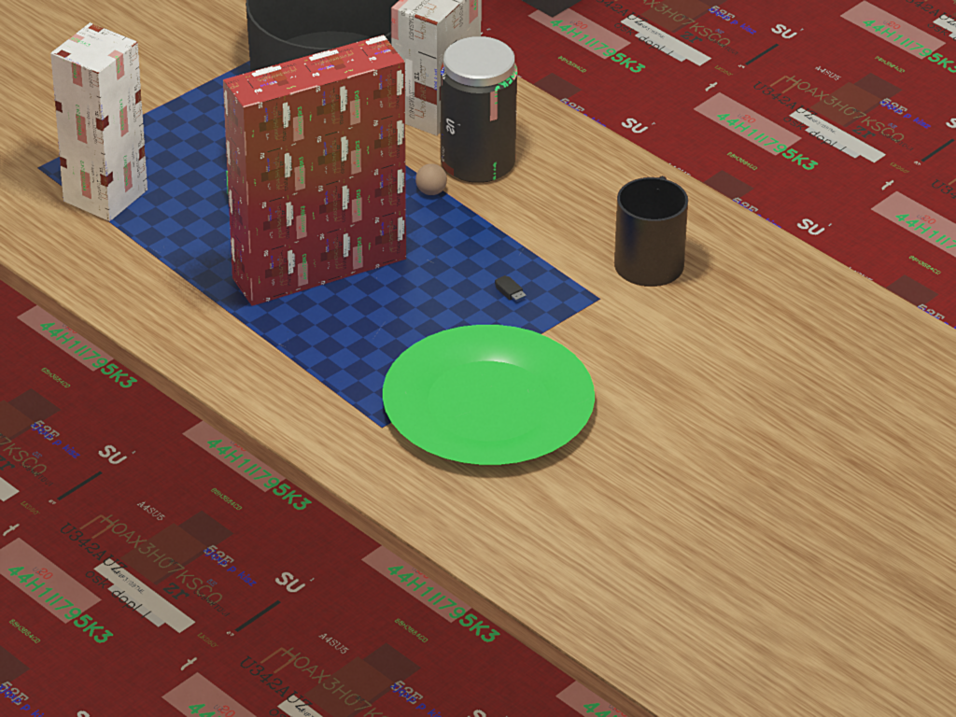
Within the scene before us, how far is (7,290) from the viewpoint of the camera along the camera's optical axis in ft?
15.935

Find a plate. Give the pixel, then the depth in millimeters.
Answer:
(488,394), 3739 millimeters

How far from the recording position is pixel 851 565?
11.650ft

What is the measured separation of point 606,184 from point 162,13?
0.637 metres

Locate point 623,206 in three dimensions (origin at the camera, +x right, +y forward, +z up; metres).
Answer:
(0.163, 3.889, 0.171)

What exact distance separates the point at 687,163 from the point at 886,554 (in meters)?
1.610

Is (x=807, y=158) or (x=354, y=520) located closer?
(x=354, y=520)

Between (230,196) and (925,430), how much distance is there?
0.802 m

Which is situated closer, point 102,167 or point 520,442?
point 520,442

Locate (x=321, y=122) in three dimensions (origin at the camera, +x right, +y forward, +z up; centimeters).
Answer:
(-16.9, 373.9, 25.5)

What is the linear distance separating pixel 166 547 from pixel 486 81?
874mm

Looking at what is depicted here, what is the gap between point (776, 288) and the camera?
3888 millimetres

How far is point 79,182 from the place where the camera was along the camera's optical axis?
395.8 centimetres

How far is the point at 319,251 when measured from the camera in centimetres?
385.1

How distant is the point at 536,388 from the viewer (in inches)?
147.53

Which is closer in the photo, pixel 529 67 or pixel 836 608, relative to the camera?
pixel 836 608

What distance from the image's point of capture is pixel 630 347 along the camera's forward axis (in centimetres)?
380.9

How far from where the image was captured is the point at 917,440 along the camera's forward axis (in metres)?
3.698
